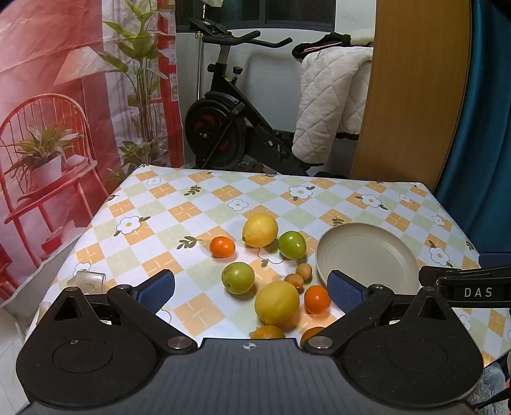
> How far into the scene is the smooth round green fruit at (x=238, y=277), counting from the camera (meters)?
0.319 m.
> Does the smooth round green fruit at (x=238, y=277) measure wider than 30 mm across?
Yes.
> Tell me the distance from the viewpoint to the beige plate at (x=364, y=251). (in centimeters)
39.9 cm.
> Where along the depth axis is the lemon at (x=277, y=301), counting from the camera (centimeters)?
27.7 cm.
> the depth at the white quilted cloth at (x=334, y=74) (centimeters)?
72.1 cm.
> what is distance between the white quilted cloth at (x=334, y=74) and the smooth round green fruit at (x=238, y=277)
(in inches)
31.2 in.
